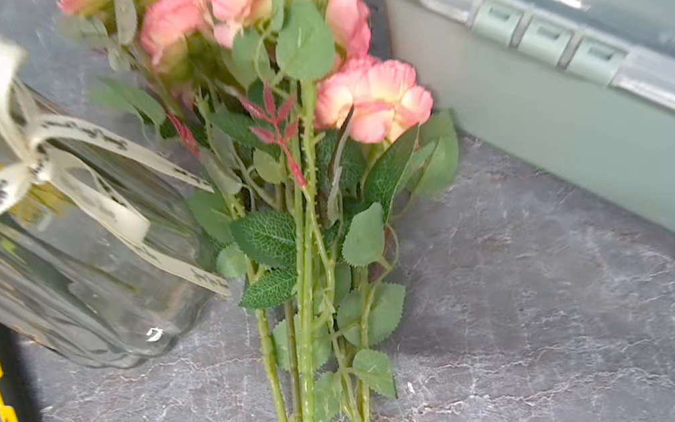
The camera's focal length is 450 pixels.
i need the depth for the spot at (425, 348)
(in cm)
24.8 cm
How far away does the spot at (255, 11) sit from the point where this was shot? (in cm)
22.0 cm
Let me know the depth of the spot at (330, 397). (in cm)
21.2 cm
